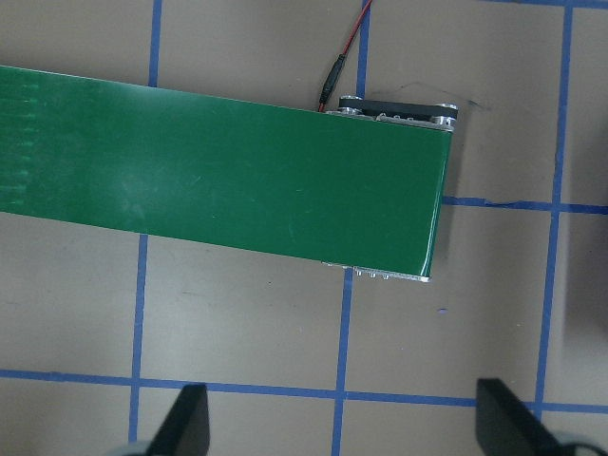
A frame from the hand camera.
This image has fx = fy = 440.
how far apart the spot at column 328, row 20 and the spot at column 533, row 180
(1) 2.240 m (2) 1.155 m (3) 0.307 m (4) 0.596 m
=> (3)
camera to the spot at column 336, row 207 distance pls
(1) 0.774 m (2) 0.452 m
=> (2)
How much deeper does the spot at column 145, row 411 sit in the image than the spot at column 377, row 250?
(1) 0.077 m (2) 0.142 m (3) 0.263 m
=> (1)
